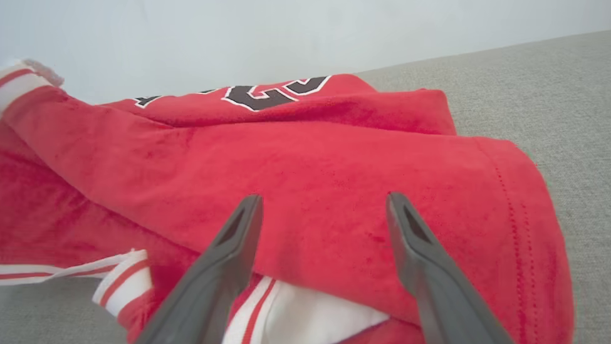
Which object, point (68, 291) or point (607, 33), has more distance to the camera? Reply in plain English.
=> Between point (68, 291) and point (607, 33), the greater distance from the camera belongs to point (607, 33).
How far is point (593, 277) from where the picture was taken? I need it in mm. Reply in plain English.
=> The photo places point (593, 277) at a depth of 119 mm.
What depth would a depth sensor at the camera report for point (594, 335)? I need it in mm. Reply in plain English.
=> From the lens, point (594, 335) is about 104 mm away.
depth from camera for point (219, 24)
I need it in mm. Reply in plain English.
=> From where the picture was taken, point (219, 24) is about 565 mm away.
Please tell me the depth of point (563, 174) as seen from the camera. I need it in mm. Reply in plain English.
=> Seen from the camera, point (563, 174) lies at a depth of 163 mm.
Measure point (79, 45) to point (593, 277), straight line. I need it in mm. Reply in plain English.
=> As the crow flies, point (79, 45) to point (593, 277) is 824 mm.
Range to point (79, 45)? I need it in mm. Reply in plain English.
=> Point (79, 45) appears at a camera distance of 641 mm.
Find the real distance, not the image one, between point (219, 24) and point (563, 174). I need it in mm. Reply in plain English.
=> The segment joining point (219, 24) and point (563, 174) has a length of 563 mm.
